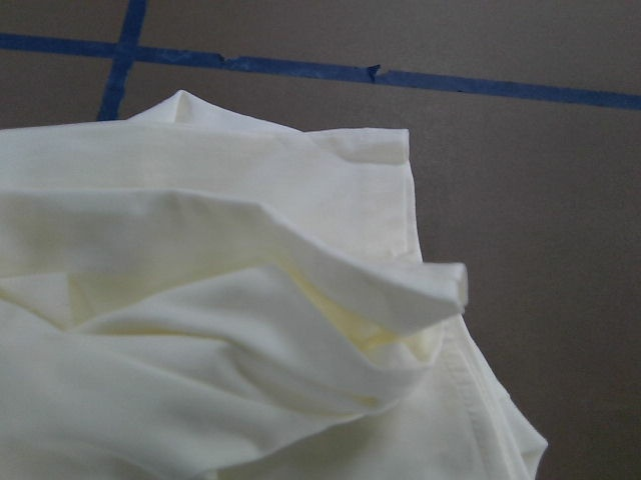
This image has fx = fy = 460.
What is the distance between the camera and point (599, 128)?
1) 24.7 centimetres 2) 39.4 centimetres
1
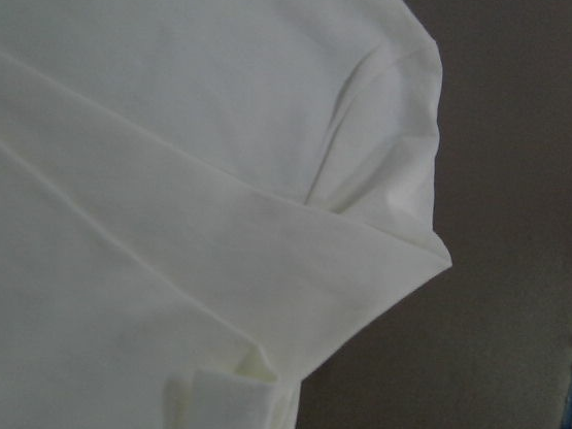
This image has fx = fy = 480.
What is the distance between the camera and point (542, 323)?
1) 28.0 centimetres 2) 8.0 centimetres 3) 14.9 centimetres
1
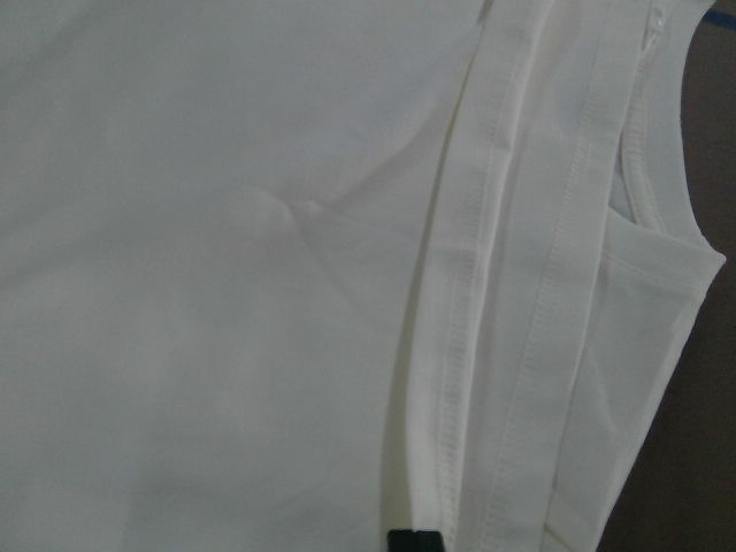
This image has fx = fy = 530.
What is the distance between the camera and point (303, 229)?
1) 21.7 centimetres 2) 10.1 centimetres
1
